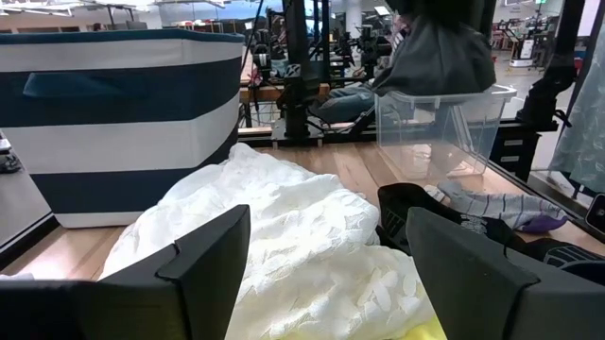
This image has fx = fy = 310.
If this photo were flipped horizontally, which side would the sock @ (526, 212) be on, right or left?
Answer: left
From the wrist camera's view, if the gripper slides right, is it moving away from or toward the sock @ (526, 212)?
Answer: toward
